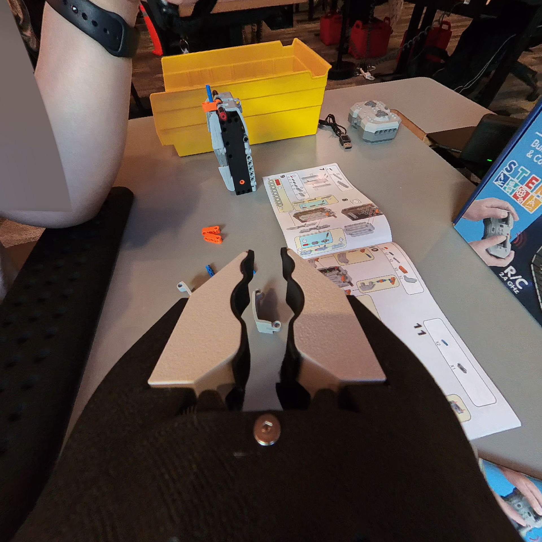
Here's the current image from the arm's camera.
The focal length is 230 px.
**Give an estimate of the distance between the empty yellow bin at column 249, row 96 and the upright black-and-grey brick assembly at column 233, row 146. [meters]**
About 0.140 m.

**Is the camera more than 0.2 m away from the grey motor block at column 372, row 118?**
Yes.

**Need to know if the upright black-and-grey brick assembly at column 233, row 146 is further from the camera than the empty yellow bin at column 249, row 96.**
No.

**Which is the closer of the two, the surface at column 522, row 58 or the surface at column 41, row 230?**
The surface at column 41, row 230.

**Any idea how far the surface at column 41, row 230 is from the grey motor block at column 372, row 118, in meters?**
About 0.740 m.

**Looking at this photo, what's the depth of the surface at column 251, row 342, in meters?**
About 0.215 m.

